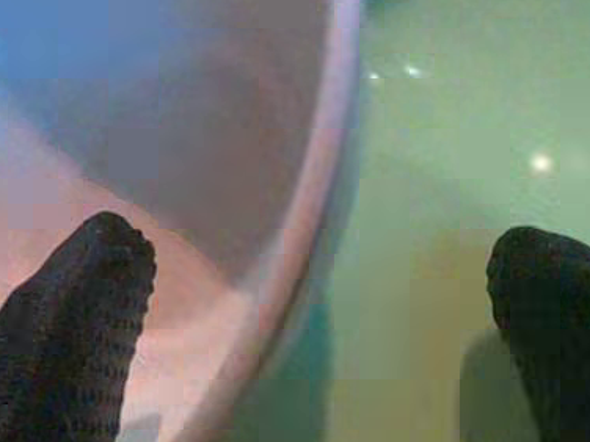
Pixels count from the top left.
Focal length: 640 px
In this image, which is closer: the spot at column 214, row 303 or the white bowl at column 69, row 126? the spot at column 214, row 303
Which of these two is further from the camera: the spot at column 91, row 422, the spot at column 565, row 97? the spot at column 565, row 97
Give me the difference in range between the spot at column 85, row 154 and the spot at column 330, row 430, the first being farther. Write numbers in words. four centimetres
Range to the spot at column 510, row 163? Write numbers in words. thirteen centimetres
